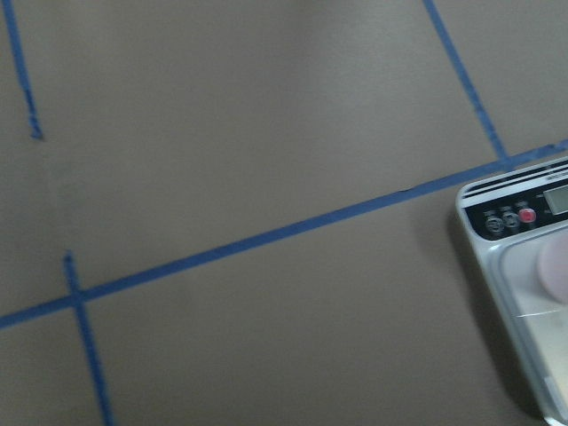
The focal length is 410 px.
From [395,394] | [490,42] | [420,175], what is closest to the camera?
[395,394]

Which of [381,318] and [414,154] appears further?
[414,154]

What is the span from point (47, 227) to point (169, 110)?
0.151 metres

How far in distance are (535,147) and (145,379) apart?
40.0cm

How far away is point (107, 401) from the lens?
339 mm

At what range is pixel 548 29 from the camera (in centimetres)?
40.1

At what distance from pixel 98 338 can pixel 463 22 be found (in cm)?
44.5

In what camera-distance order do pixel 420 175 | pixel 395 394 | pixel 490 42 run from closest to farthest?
pixel 395 394 < pixel 420 175 < pixel 490 42

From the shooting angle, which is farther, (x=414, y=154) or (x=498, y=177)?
(x=414, y=154)

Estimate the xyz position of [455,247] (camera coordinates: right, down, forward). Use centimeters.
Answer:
(15.0, 2.8, 36.1)

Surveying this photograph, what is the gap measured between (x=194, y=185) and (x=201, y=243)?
0.054 m

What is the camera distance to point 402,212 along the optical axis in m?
0.367

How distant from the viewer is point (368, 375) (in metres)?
0.342

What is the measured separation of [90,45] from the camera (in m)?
0.397

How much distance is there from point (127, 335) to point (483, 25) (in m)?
0.438

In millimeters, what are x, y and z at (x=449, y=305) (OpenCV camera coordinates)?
(141, 77, 352)

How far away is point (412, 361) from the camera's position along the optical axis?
344mm

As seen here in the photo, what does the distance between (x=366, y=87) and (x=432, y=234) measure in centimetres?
15.0

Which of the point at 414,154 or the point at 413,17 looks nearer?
the point at 414,154

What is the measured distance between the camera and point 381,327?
1.145 feet

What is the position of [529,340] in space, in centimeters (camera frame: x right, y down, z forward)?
(19.0, 9.7, 32.0)

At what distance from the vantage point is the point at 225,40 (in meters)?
0.398

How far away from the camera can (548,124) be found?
383mm
